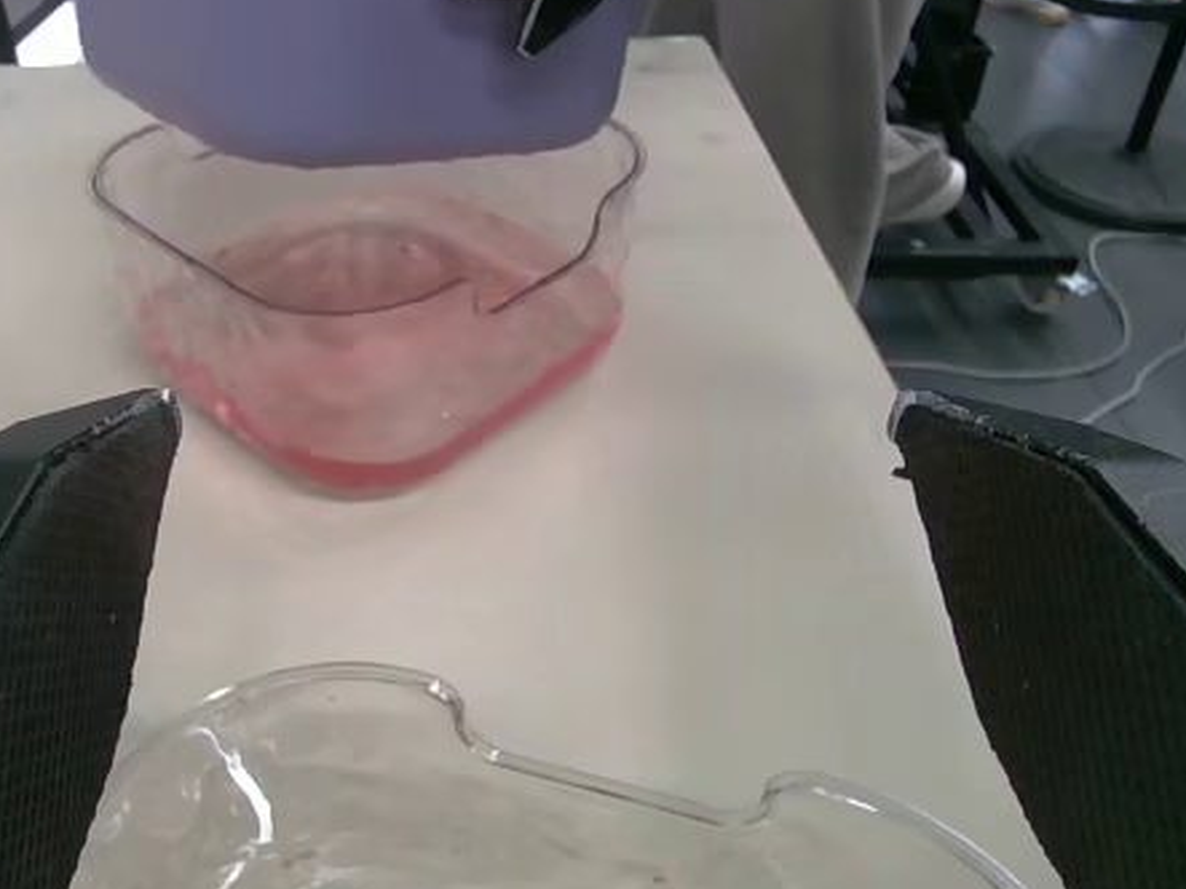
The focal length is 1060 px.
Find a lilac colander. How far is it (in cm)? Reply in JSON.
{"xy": [333, 28], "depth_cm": 24.4}
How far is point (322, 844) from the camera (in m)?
0.228
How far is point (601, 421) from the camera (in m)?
0.345
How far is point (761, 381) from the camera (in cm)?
36.1
